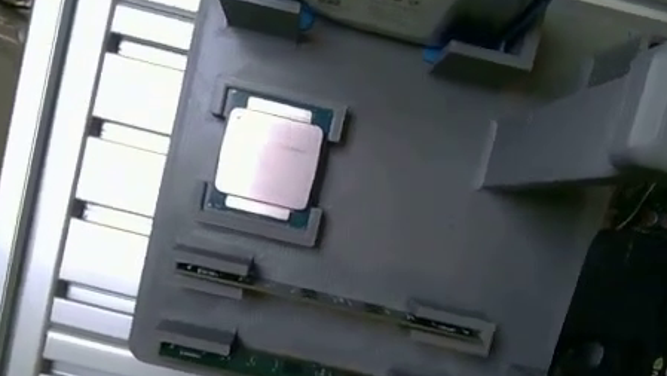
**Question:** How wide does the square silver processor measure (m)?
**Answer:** Looks like 0.043 metres.

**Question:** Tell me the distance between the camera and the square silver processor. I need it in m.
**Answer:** It's 0.256 metres away.

